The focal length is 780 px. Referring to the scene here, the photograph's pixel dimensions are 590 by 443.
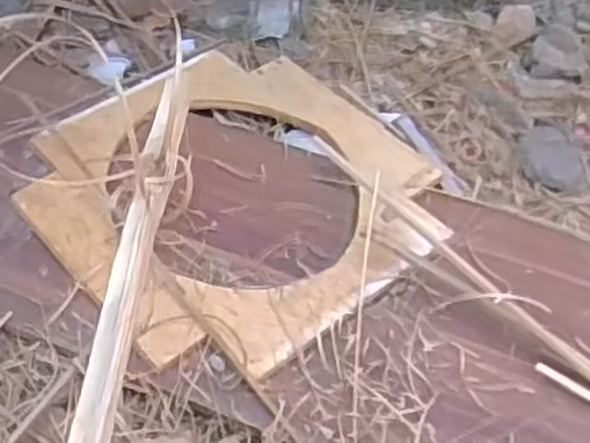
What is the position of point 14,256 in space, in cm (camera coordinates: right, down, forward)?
(-34.7, 4.5, 92.4)

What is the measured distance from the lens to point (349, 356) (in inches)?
35.09

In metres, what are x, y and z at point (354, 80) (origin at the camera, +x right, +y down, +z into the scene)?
(0.082, -0.219, 1.260)

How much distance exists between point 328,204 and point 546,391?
325mm

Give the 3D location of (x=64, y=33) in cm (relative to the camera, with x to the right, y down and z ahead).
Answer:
(-37.2, -30.7, 121.2)

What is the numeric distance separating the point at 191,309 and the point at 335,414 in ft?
0.613

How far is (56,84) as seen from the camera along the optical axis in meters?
1.121

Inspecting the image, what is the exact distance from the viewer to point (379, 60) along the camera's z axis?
50.75 inches

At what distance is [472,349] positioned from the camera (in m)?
0.944

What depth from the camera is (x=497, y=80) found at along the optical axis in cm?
131.1

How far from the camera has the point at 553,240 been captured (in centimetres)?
109.3

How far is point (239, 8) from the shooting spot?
1342mm

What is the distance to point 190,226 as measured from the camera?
3.206ft

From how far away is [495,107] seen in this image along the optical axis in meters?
1.262

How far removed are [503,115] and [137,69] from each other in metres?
0.548
